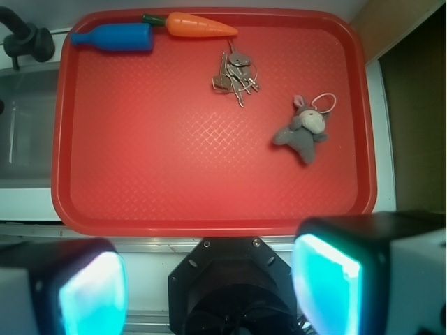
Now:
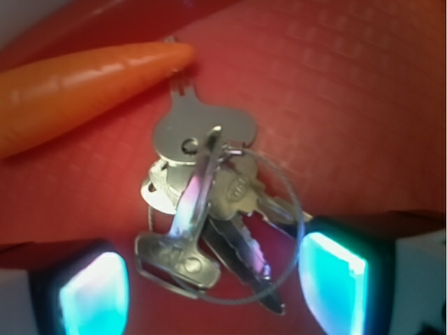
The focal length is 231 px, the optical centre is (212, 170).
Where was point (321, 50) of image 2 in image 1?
[267, 44]
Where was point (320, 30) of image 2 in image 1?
[268, 40]
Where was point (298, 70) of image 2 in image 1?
[260, 46]
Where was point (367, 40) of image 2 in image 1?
[279, 46]
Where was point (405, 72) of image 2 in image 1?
[285, 56]
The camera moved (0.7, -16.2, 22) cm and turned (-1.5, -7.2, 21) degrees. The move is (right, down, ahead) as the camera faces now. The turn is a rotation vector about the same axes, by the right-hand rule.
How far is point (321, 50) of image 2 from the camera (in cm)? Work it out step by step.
Same point in image 1: (267, 44)
Lens distortion: too large to triangulate
Depth ~ 7.4 cm
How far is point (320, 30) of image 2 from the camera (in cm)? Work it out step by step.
Same point in image 1: (268, 40)
Lens distortion: too large to triangulate
Depth ~ 7.5 cm
